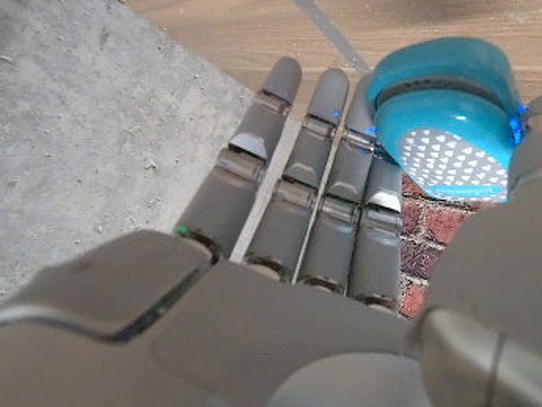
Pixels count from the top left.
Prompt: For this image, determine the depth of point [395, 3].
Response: Roughly 219 mm

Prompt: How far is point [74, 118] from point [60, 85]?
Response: Roughly 29 mm

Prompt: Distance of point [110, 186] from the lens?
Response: Roughly 432 mm

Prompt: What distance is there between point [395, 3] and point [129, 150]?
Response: Roughly 326 mm

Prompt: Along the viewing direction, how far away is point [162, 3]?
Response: Roughly 361 mm

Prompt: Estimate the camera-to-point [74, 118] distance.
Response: Roughly 397 mm

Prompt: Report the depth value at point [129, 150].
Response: Roughly 437 mm

